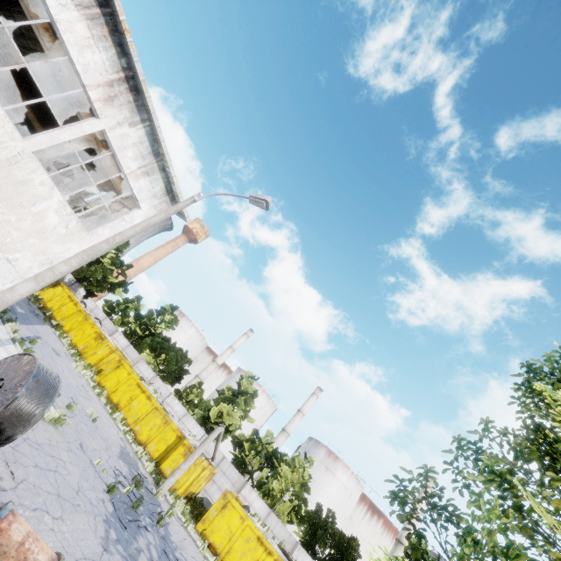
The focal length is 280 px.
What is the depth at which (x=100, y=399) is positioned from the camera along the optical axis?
20.8m

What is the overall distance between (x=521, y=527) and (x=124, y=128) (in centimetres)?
1656

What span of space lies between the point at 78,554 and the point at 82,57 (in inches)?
583

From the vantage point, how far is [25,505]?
6.78 m

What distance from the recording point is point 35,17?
10.2 metres

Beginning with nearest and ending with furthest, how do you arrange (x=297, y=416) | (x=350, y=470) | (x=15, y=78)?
(x=15, y=78) → (x=350, y=470) → (x=297, y=416)

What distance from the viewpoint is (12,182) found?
980 centimetres

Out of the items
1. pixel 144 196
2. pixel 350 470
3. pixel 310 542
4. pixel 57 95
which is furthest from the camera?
pixel 350 470

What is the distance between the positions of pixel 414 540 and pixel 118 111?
1429 inches

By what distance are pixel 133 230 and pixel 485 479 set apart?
1100 cm

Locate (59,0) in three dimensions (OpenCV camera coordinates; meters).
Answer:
(-6.73, -8.52, 8.53)

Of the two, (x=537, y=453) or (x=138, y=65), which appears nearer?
(x=537, y=453)

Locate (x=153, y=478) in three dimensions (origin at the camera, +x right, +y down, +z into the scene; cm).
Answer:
(-796, 1242, 1762)

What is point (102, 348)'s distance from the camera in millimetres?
25516

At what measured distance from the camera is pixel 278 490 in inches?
1010

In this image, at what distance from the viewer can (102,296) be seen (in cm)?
7825

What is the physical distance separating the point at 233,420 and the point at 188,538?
504 inches

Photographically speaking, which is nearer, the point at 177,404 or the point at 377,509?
the point at 177,404

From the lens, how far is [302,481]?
84.3ft

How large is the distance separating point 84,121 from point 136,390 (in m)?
19.8

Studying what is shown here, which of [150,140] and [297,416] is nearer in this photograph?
[150,140]

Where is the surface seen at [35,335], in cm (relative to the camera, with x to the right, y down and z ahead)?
(-1609, 360, 1842)

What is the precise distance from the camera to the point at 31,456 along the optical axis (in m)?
8.40
